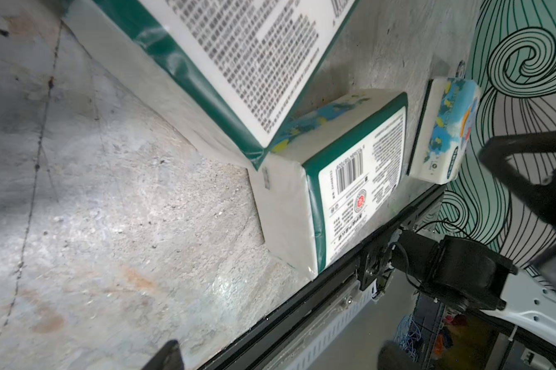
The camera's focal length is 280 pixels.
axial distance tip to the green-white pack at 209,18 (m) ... 0.047
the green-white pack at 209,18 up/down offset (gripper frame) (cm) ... up: 9.4
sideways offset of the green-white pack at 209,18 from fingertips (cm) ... left: 2.4
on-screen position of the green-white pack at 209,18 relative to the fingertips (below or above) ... above
